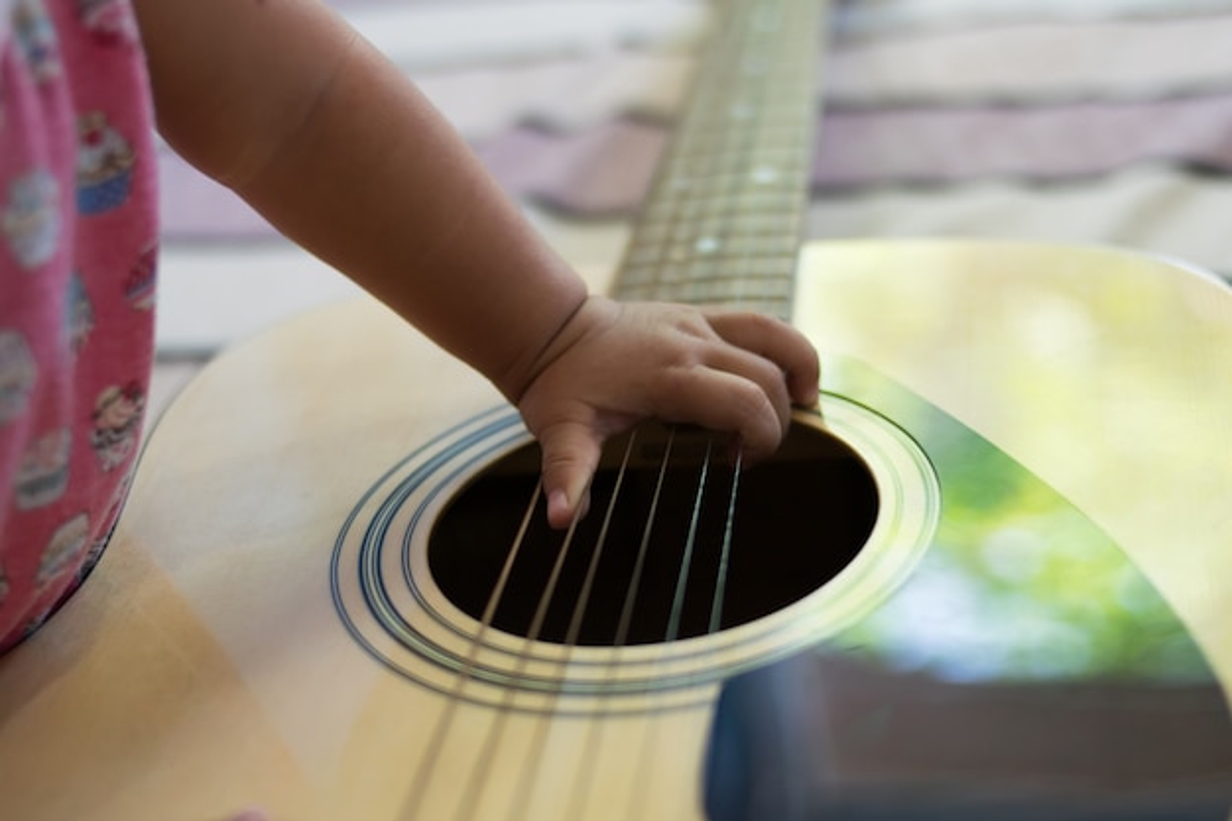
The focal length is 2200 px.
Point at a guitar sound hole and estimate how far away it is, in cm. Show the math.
Pixel: (764, 538)
Opposite edges: (430, 566), (874, 510)
Size in the image = √((874 − 430)² + (566 − 510)²) = 448 px
Actual size ≈ 10.0 cm
Distance from the camera = focal length × actual size ÷ size in the image = 2200 × 10.0 ÷ 448 = 49.1 cm
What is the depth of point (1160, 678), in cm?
41.2
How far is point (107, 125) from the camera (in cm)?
43.2
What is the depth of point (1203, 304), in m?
0.52
